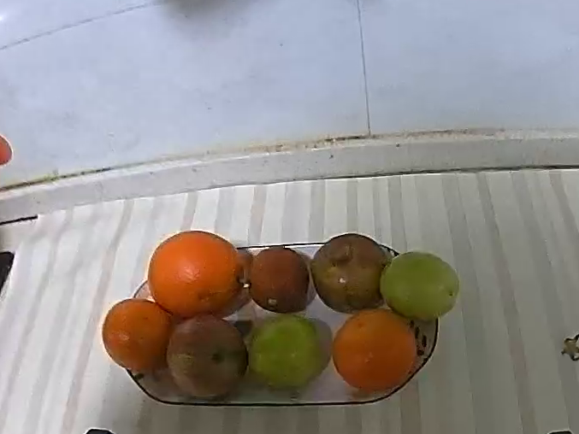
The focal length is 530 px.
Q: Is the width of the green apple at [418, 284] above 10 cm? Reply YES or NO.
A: NO.
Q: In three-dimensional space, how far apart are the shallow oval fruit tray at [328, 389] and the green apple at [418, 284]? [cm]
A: 11.3
